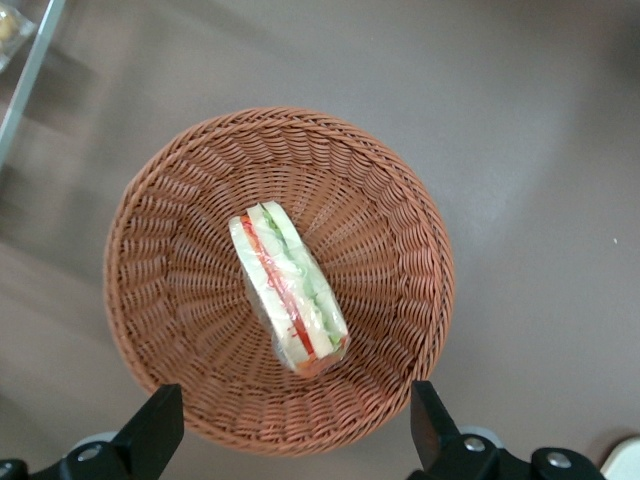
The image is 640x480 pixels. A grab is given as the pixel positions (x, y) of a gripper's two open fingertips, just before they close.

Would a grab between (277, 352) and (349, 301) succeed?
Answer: Yes

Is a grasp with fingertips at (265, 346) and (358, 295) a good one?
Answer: Yes

